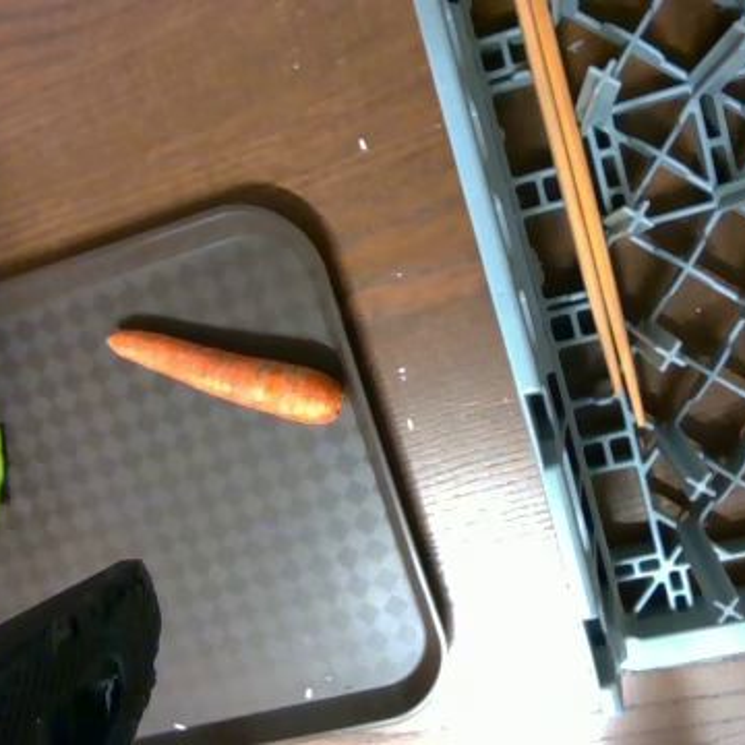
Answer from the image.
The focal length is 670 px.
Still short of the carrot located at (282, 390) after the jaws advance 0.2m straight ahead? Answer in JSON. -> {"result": true}
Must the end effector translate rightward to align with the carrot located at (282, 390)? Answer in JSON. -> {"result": false}
